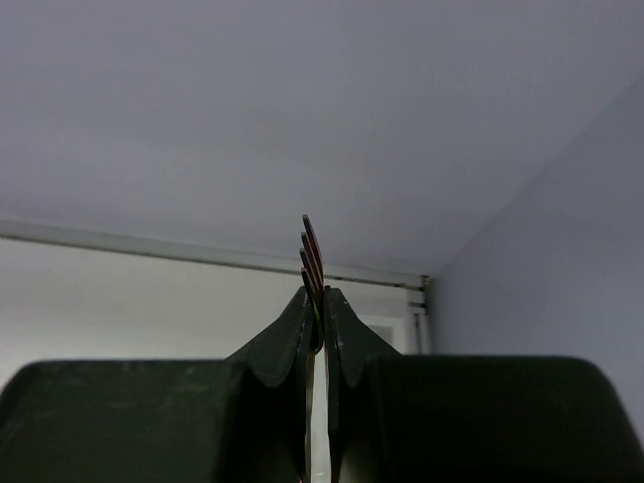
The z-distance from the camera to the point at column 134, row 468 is 1.1 inches.
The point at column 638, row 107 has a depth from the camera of 13.7 inches.
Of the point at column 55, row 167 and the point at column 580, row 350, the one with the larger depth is the point at column 55, row 167.
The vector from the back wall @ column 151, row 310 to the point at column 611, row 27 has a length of 23.0 inches.
